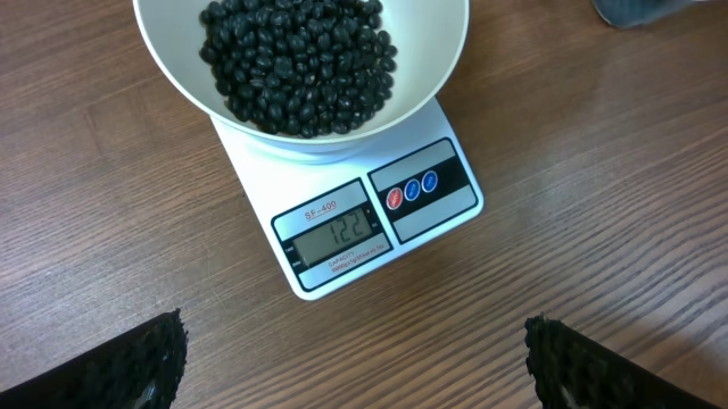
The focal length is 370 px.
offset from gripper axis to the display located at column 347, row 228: 1.2 cm left and 5.5 cm down.
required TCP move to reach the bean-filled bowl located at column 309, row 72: 3.5 cm left, 4.5 cm up and 17.9 cm forward.
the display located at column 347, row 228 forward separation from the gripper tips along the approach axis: 15.2 cm.
